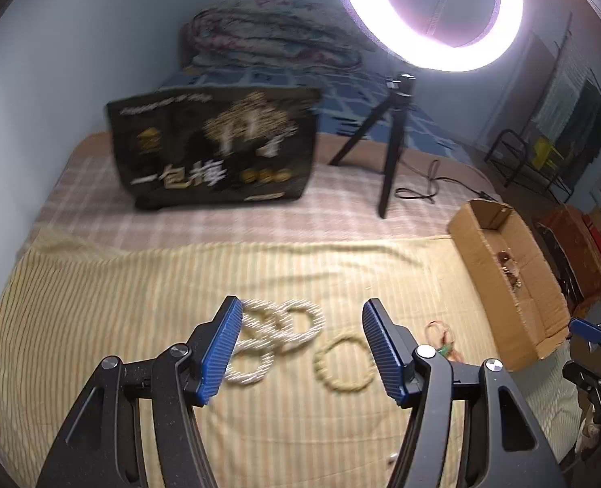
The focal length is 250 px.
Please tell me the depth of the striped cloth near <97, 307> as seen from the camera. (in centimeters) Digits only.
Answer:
18.4
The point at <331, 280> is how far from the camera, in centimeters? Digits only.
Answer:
26.2
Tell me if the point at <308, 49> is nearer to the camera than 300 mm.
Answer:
No.
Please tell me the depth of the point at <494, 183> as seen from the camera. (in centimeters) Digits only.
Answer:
133.5
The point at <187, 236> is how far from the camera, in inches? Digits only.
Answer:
10.3
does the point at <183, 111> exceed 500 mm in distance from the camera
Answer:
No.
